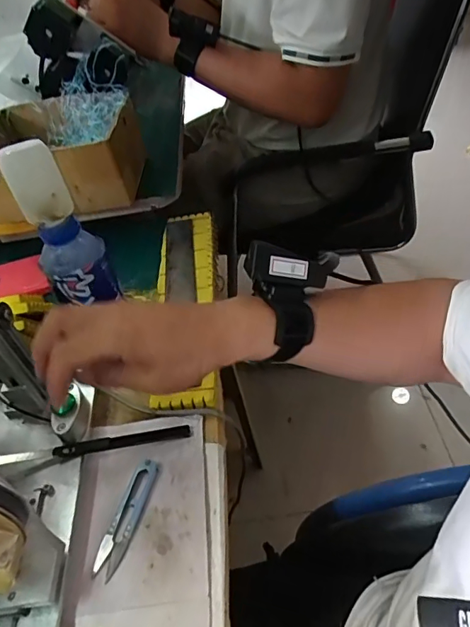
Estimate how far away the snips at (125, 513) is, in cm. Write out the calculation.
Edge pixels: (148, 459), (95, 576)
Physical size ~ 11.3 cm
Size in the image = sqrt((148 - 95)**2 + (576 - 459)**2) = 128 px
Focal length ~ 470 px
Depth = focal length * physical size / size in the image = 470 * 11.3 / 128 = 41.5 cm
